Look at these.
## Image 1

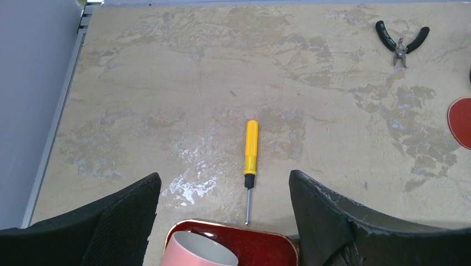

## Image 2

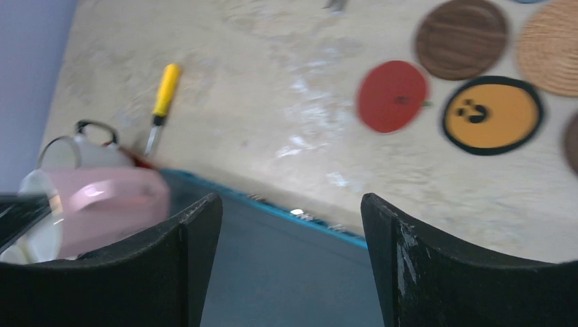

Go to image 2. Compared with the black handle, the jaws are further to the right in the image.
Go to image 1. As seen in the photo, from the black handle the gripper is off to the left.
